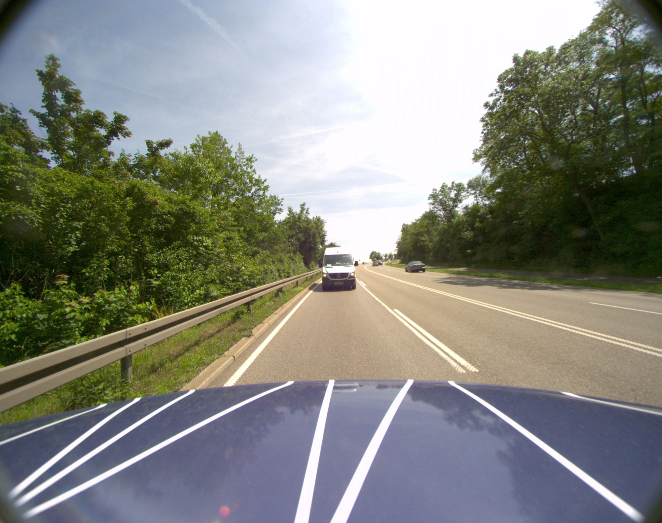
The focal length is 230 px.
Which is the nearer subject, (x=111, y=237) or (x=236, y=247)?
(x=111, y=237)

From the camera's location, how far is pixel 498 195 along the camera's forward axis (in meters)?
31.1

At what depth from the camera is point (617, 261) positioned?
1714cm

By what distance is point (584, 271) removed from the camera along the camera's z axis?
726 inches

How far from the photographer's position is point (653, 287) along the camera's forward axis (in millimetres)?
10283

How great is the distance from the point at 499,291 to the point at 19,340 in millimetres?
15119

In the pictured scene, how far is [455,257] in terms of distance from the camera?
41.1 metres

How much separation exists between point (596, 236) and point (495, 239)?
10.2 metres

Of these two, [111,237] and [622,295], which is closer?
[111,237]

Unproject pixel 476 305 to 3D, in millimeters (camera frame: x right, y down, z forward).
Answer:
(5093, 1465, 8191)

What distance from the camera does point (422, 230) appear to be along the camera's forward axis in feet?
212

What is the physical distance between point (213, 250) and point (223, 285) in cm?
147

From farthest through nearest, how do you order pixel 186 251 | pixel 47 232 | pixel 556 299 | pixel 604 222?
pixel 604 222 > pixel 556 299 > pixel 186 251 > pixel 47 232

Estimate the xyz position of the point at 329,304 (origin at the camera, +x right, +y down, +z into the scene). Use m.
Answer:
(-0.14, 1.64, 9.58)

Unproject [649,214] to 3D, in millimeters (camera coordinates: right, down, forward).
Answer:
(21323, -3334, 15628)

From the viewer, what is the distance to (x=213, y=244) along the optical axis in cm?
859

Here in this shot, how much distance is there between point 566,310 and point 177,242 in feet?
39.2

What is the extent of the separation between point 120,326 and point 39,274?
1.56m

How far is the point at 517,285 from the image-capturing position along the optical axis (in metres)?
13.2

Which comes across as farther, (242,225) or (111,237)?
(242,225)

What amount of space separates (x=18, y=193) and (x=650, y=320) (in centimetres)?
1339

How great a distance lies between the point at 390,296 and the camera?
1112 cm

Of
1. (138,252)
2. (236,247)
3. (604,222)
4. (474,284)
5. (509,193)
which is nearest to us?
(138,252)
